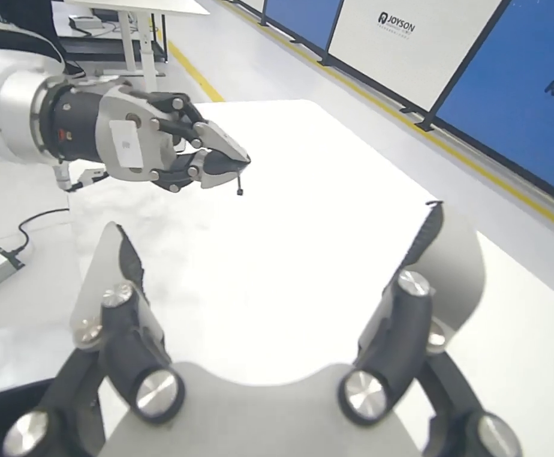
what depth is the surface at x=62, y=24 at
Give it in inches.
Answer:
roughly 85.5 in
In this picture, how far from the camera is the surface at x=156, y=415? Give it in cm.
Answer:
roughly 5.7 cm
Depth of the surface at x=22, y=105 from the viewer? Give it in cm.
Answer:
roughly 17.9 cm
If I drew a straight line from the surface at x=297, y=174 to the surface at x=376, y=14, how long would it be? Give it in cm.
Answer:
roughly 270.2 cm
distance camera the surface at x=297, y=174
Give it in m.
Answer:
roughly 0.481 m
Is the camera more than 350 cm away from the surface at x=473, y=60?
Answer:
no
